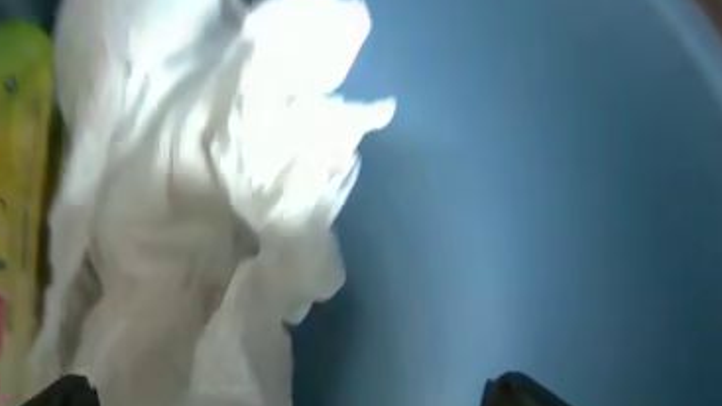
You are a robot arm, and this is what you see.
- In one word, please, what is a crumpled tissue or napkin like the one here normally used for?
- Wiping
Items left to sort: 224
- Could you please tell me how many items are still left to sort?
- 224 items
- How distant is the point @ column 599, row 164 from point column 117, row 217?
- Approximately 82 mm
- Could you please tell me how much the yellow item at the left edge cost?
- I'm sorry, but I can't tell its price from the photo.
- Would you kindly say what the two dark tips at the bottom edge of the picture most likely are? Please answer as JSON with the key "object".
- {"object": "gripper fingertips"}
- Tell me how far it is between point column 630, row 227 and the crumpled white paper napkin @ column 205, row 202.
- Approximately 71 mm
